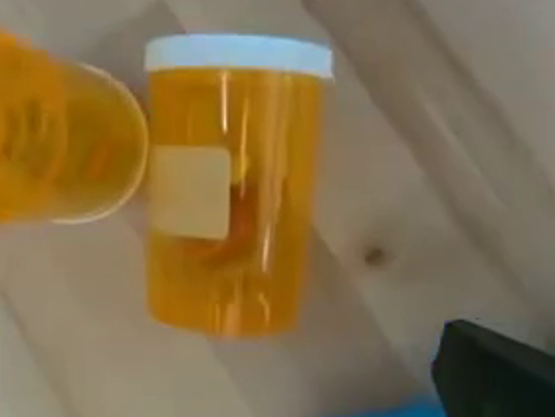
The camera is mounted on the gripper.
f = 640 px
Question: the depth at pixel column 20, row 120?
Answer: 0.120 metres

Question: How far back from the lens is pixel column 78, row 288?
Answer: 0.193 metres

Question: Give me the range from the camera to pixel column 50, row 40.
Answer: 0.190 metres

